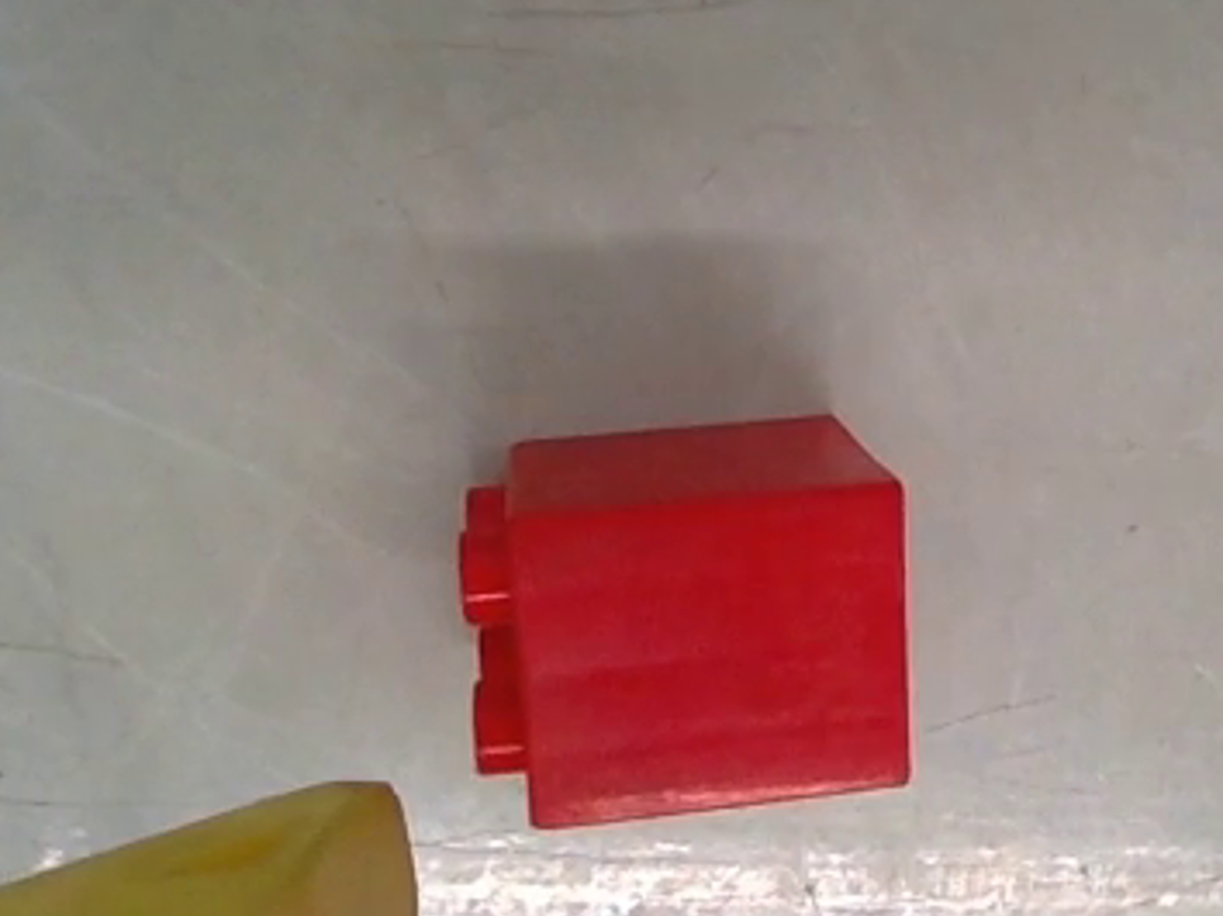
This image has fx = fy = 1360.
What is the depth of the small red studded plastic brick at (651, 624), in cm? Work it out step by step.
Physical size ≈ 4.4 cm
Endpoints: (478, 640), (908, 601)
Size in the image = √((908 − 478)² + (640 − 601)²) = 432 px
Distance = focal length × physical size / size in the image = 1360 × 4.4 / 432 = 13.9 cm
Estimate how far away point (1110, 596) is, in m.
0.17
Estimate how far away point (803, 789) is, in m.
0.14
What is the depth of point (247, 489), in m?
0.15
